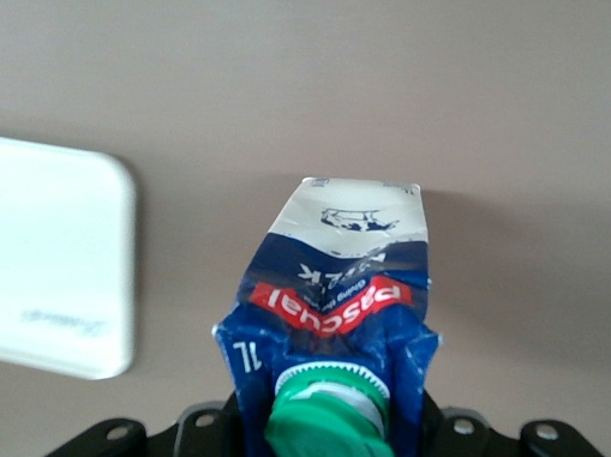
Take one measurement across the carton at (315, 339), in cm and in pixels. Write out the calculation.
Real size ≈ 6.0 cm
Opposite edges: (215, 339), (437, 339)
Size in the image = 437 − 215 = 222 px
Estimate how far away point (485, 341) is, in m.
0.382
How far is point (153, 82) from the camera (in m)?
0.377
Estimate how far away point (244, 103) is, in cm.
37.0
